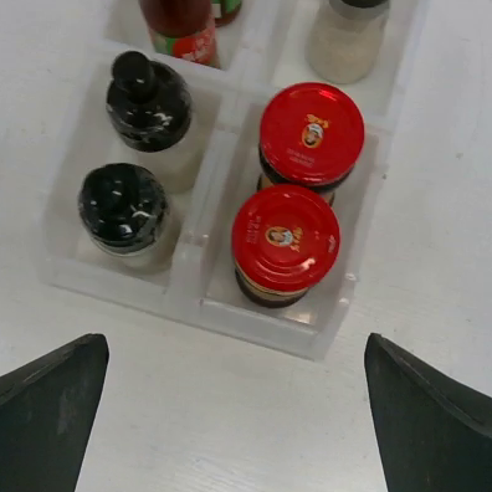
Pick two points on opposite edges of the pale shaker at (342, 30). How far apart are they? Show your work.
True size ≈ 5.9 cm
Opposite edges: (313, 24), (382, 40)
Apparent size = √((382 - 313)² + (40 - 24)²) = 71 px
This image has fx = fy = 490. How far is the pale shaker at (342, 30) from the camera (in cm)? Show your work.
Depth = focal length · true size / apparent size = 490 · 5.9 / 71 = 40.7 cm
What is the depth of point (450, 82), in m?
0.450
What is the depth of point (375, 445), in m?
0.412
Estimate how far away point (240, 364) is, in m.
0.419
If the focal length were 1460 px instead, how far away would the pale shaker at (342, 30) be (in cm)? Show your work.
Depth = focal length · true size / apparent size = 1460 · 5.9 / 71 = 121.3 cm
